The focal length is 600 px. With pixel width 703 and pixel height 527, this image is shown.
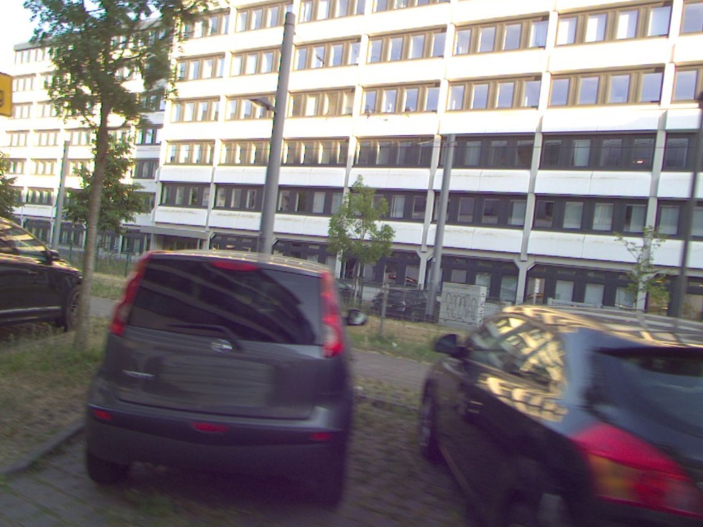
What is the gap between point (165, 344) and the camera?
341cm

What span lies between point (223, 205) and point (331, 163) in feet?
35.3

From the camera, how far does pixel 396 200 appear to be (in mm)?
37209

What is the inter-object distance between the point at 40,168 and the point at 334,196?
1824 inches

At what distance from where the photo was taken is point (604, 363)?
2.52m

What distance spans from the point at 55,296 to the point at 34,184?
225ft

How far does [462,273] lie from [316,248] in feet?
33.1

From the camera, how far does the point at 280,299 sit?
3.56 meters

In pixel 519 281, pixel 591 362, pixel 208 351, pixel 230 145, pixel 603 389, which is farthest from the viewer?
pixel 230 145

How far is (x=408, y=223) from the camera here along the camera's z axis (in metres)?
36.1

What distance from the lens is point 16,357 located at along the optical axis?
6.63 m

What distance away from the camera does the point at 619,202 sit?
29.9 metres

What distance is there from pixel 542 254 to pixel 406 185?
9.23 meters

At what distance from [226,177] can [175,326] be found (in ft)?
138

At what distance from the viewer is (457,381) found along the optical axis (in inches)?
164

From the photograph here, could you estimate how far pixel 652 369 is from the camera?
2359 millimetres

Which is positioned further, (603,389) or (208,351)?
(208,351)

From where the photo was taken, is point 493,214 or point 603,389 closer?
point 603,389

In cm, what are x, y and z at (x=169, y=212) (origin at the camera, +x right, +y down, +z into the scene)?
(-1413, -375, 4724)

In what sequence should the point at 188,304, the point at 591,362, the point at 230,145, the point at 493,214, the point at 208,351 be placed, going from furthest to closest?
the point at 230,145
the point at 493,214
the point at 188,304
the point at 208,351
the point at 591,362

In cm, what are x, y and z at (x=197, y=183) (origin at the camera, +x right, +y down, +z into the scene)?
(-1162, -584, 4601)

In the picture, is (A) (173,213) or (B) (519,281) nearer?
(B) (519,281)

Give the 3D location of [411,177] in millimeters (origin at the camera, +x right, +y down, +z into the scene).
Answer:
(3578, -4908, 35967)
